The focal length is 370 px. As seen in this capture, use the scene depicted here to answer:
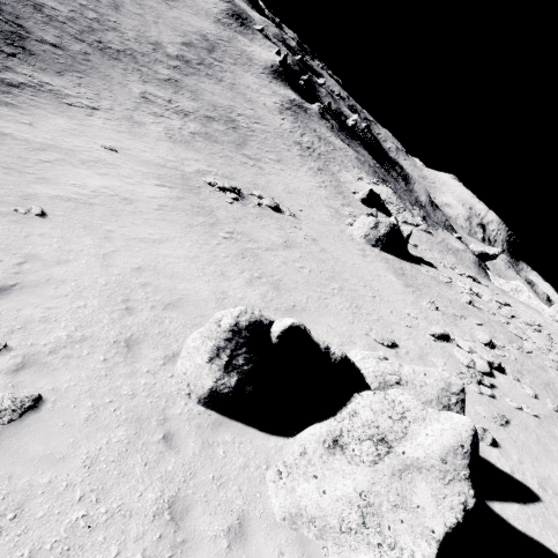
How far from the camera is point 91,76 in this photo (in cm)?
3275

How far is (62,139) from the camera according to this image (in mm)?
19889

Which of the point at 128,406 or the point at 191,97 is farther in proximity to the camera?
the point at 191,97

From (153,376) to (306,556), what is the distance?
4.72m

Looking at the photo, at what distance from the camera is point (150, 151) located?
25835 millimetres

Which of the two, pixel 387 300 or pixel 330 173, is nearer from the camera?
pixel 387 300

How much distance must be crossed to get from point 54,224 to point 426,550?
13452 mm

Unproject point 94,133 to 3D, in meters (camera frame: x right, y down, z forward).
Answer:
(-11.70, -9.15, 23.43)

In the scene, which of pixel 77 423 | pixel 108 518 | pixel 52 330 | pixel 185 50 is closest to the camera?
pixel 108 518

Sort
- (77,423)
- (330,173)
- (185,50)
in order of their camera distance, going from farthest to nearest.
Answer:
(185,50) > (330,173) > (77,423)

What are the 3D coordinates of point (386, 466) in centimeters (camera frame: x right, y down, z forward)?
(208, 364, 708)

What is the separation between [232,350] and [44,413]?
144 inches

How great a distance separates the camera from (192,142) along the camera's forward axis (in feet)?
112

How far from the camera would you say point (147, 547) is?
5.28m

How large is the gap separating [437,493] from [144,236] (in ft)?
40.9

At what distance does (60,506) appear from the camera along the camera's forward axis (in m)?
5.28

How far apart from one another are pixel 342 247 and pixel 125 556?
21.9 meters

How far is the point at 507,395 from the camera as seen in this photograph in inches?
549

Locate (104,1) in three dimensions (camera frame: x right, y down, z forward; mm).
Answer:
(-25298, -39934, 54761)

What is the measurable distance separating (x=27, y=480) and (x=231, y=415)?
3.88 meters

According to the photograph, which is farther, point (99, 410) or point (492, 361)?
point (492, 361)

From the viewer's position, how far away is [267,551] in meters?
5.86

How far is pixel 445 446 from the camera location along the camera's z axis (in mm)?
6832
